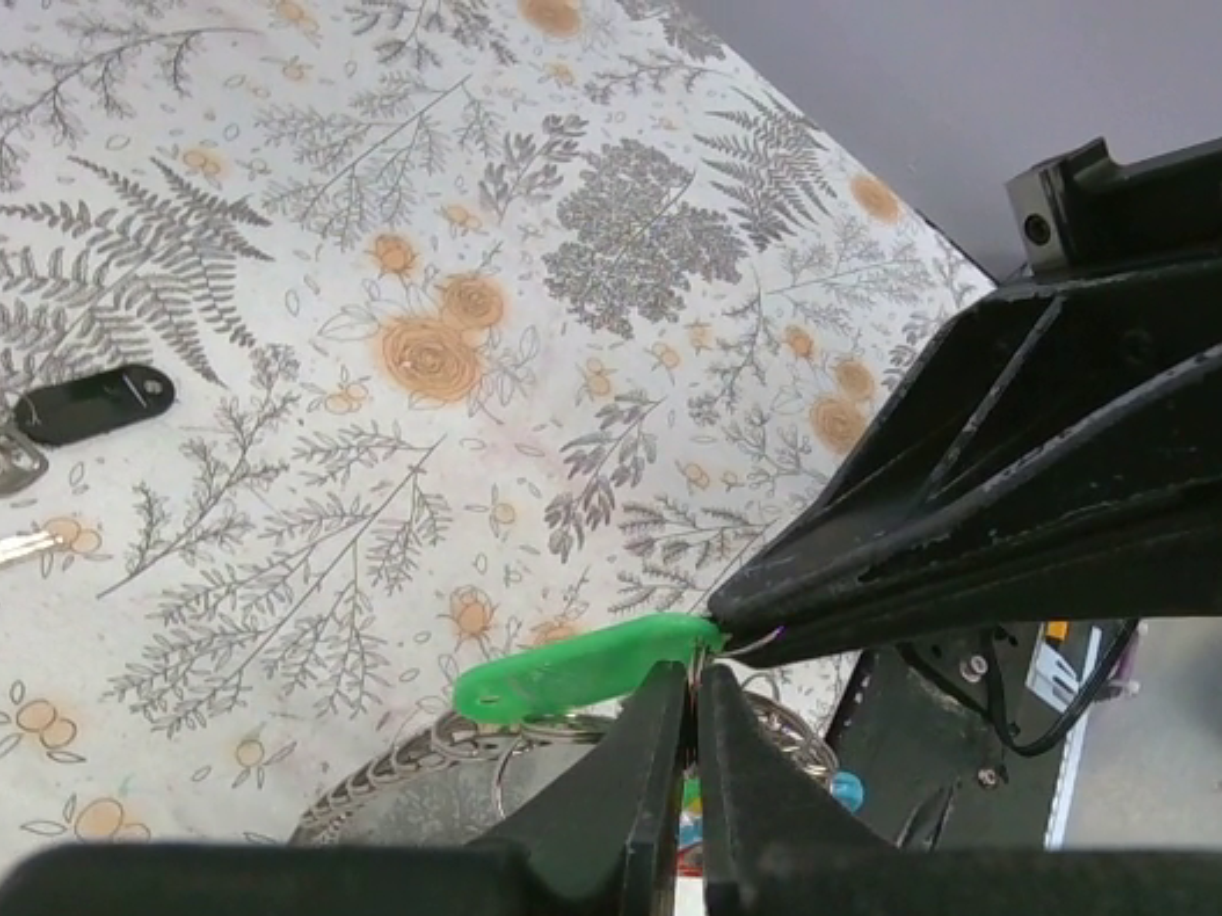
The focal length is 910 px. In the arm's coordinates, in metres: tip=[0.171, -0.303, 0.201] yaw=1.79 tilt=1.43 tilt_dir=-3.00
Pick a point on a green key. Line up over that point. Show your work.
Green key: at (597, 666)
Spot straight below the gripper: (422, 885)
Offset right in the picture ≈ -0.009 m, ignoring height (the point only appears right of the landing spot because of the viewpoint)
Offset up in the picture ≈ 0.006 m
Picture right, in the arm's axes = (cos(yaw), sin(yaw)) = (cos(1.79), sin(1.79)) = (-0.217, 0.976)
Picture up, in the arm's axes = (-sin(yaw), cos(yaw)) = (-0.976, -0.217)
Move = offset right * picture right + offset up * picture up = -0.009 * (-0.217, 0.976) + 0.006 * (-0.976, -0.217) = (-0.004, -0.010) m
Goal = tip + move = (0.171, -0.303) + (-0.004, -0.010) = (0.167, -0.313) m
Distance to move = sqrt((-0.004)^2 + (-0.010)^2) = 0.011 m
Lined up before the move (within 0.02 m)? 0.011 < 0.02, so yes
